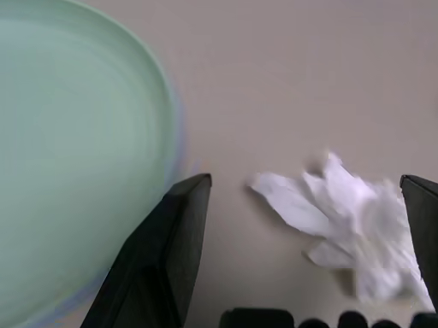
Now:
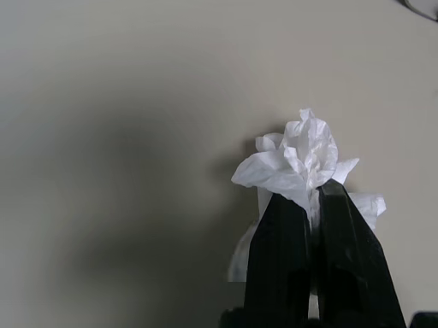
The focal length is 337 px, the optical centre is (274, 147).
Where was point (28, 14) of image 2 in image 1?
[223, 104]
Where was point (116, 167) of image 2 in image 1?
[258, 206]
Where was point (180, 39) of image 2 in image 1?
[309, 135]
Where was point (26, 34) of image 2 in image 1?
[220, 115]
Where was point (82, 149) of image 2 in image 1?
[239, 189]
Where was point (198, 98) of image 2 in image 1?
[316, 174]
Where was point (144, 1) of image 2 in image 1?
[290, 109]
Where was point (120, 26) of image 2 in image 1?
[274, 120]
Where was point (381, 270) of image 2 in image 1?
on the gripper
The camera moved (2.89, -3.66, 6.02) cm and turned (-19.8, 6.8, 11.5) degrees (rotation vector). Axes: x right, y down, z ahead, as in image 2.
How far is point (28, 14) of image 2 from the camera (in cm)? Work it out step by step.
Same point in image 1: (223, 104)
Lens distortion: too large to triangulate
Depth by eye ≈ 13.4 cm
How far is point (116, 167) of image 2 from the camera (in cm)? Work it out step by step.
Same point in image 1: (258, 206)
Lens distortion: small
With the camera's turn undone = (258, 206) rotated by (19.8, -6.8, -11.5) degrees = (218, 95)
Disparity in x = 218 - 116 = 102 px
Pixels from centre = 218 - 274 = -56 px
Depth = (focal length × move right - pixels from centre × move ahead) / disparity = (337 × 2.89 - (-56) × 6.02) / 102 = (973.93 - (-337.12)) / 102 = 1311.05 / 102 = 12.9 cm
